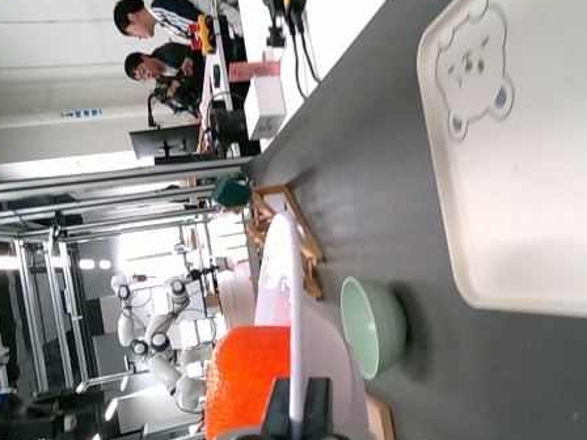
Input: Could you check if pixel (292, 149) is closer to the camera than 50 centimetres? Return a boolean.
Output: False
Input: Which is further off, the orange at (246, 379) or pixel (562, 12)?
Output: Pixel (562, 12).
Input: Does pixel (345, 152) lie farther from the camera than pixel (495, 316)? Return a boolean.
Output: True
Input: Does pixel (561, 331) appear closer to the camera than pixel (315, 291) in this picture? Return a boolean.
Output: True
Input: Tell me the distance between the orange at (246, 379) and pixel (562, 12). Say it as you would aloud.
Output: Thirty-one centimetres.
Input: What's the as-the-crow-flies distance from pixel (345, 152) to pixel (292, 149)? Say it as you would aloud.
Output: Thirty-three centimetres.
